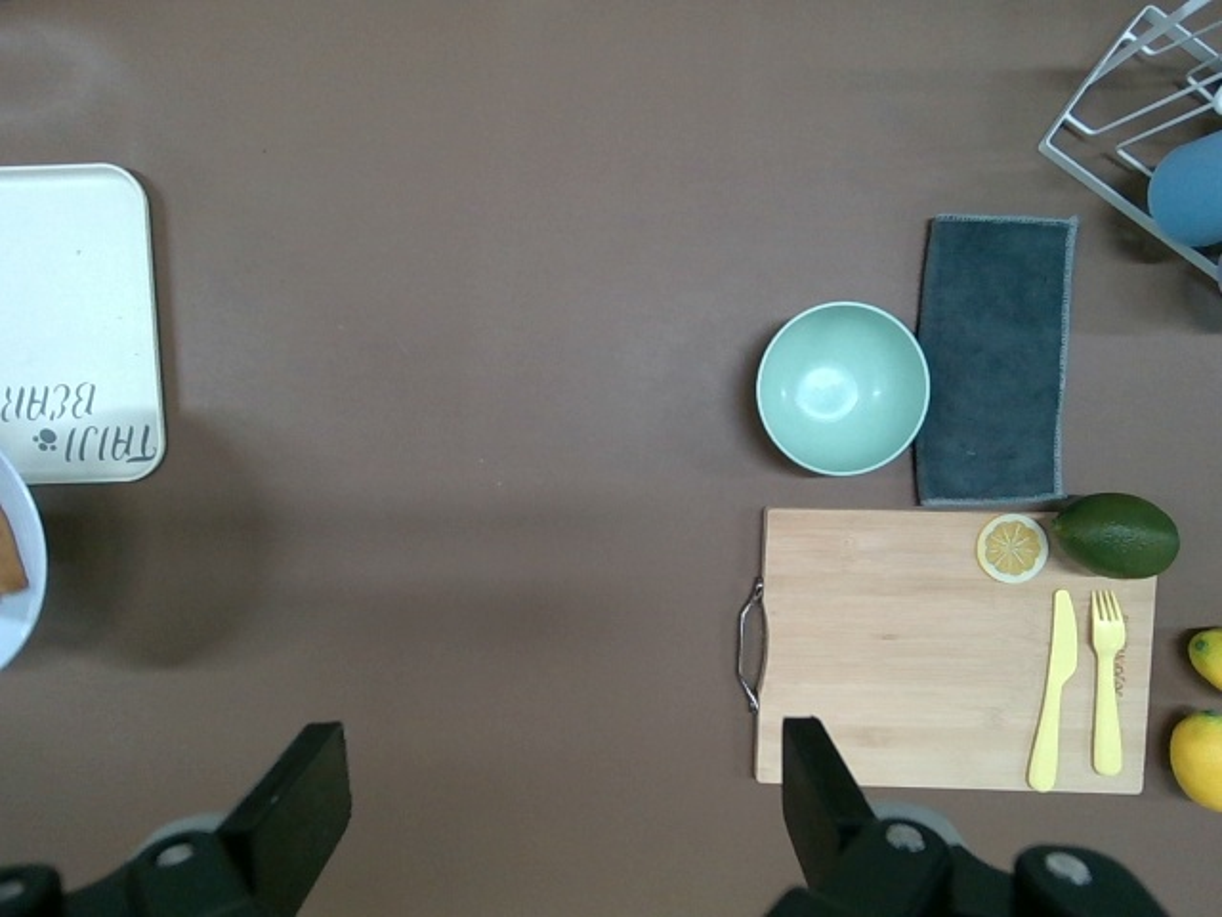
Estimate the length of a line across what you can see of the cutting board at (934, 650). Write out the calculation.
Physical size ≈ 32.5 cm
Edge pixels: (764, 645), (1150, 657)
Size in pixels = √((1150 - 764)² + (657 - 645)²) = 386 px
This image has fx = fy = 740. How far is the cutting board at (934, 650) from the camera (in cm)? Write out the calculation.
Distance = focal length · physical size / size in pixels = 740 · 32.5 / 386 = 62.3 cm
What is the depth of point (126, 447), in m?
0.629
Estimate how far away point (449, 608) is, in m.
0.635
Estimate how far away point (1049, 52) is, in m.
0.590
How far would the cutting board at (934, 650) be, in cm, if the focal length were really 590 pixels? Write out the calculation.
Distance = focal length · physical size / size in pixels = 590 · 32.5 / 386 = 49.7 cm
